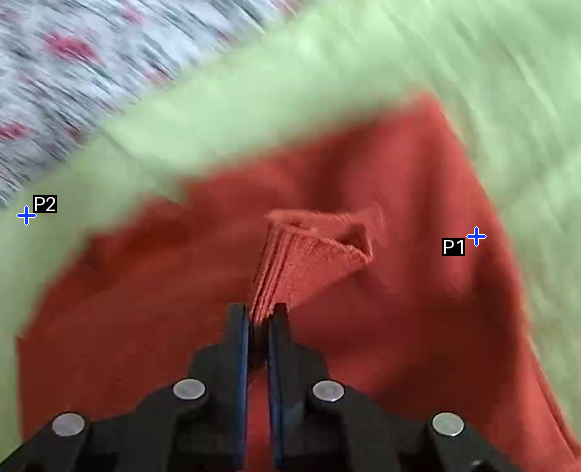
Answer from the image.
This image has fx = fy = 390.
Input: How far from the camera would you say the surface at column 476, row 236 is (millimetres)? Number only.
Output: 161
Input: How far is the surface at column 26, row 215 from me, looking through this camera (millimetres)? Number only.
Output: 435
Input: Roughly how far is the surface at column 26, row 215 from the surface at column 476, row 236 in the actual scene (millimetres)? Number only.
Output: 513
